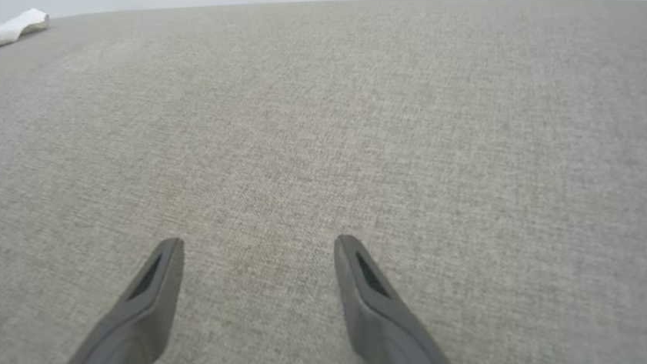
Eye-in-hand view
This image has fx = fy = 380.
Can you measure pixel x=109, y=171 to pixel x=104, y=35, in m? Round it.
The distance is about 0.20 m.
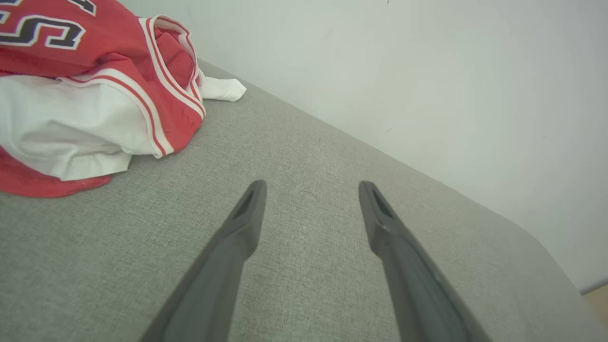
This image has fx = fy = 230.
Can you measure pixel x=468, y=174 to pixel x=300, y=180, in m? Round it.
The distance is about 0.66 m.
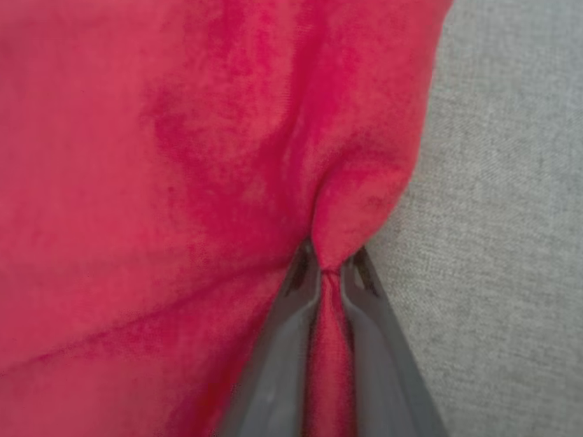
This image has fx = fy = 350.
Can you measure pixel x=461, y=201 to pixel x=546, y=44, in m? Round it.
The distance is about 0.08 m.
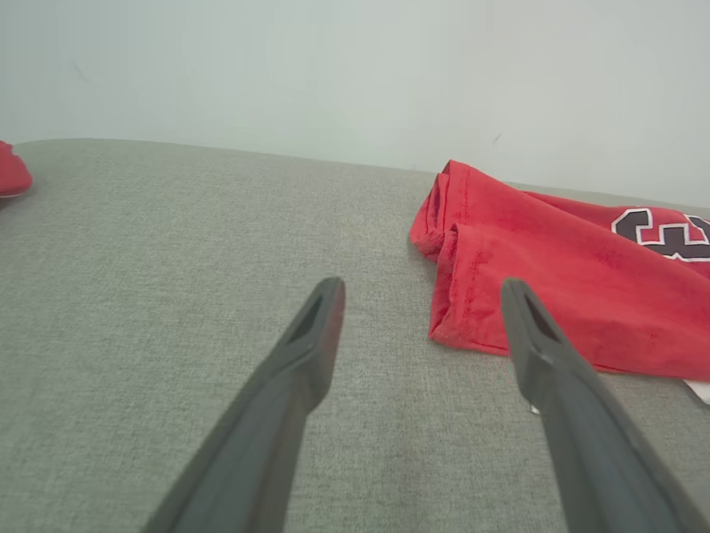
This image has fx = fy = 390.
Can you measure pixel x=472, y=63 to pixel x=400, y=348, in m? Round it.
The distance is about 0.47 m.
